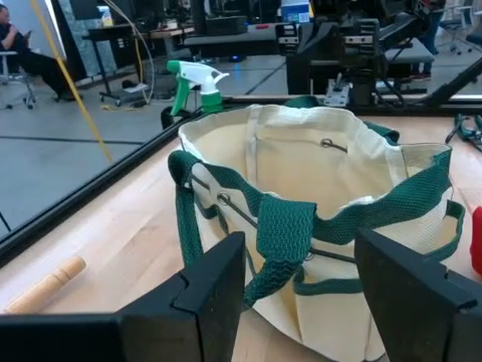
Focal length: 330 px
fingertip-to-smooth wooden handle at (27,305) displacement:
0.217 m left; 0.137 m down; 0.128 m forward
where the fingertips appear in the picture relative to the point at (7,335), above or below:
above
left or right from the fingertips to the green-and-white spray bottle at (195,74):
left
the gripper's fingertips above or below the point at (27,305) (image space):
above
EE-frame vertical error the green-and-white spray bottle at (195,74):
0.044 m up
